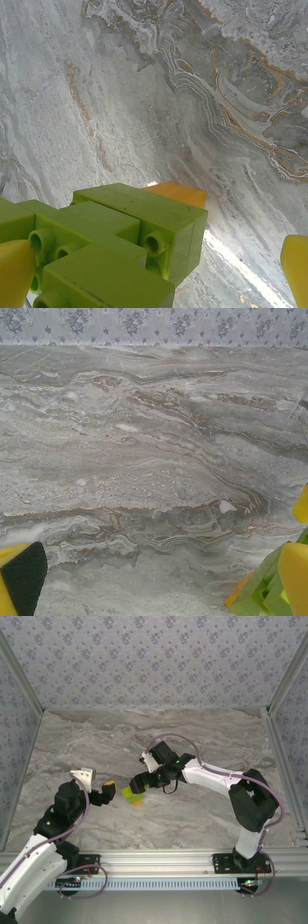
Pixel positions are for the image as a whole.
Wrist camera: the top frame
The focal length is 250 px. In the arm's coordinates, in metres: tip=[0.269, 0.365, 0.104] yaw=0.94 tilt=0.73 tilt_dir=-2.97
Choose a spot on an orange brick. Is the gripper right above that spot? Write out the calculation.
Orange brick: pixel (177, 191)
Going straight down, the gripper lands at: (158, 249)
Error right in the image ≈ -0.030 m (as if seen from straight overhead; perspective puts the point's pixel right of the landing spot)
Error up in the image ≈ 0.013 m
Image right, in the arm's axes = (cos(yaw), sin(yaw)) = (cos(0.94), sin(0.94)) = (0.590, 0.808)
Image up, in the arm's axes = (-sin(yaw), cos(yaw)) = (-0.808, 0.590)
Move = error right · image right + error up · image up = -0.030 · (0.590, 0.808) + 0.013 · (-0.808, 0.590) = (-0.028, -0.017) m
Target = tip + move = (0.269, 0.365) + (-0.028, -0.017) = (0.241, 0.348) m
Length of the move = √((-0.028)² + (-0.017)²) = 0.033 m
Lined up (within 0.02 m)? 0.033 ≥ 0.02, so no
